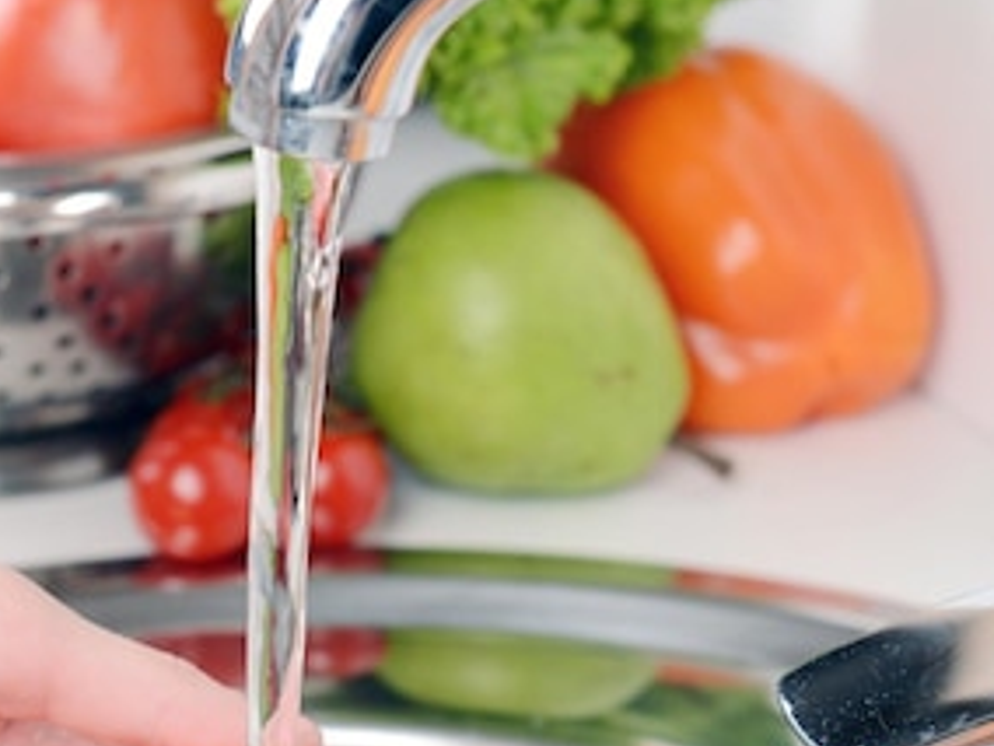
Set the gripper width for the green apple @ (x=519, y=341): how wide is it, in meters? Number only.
0.074
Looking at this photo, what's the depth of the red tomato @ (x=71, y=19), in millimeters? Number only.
986
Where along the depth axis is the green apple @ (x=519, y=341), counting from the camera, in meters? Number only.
0.972
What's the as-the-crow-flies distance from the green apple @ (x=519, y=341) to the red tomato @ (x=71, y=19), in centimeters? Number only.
11.9
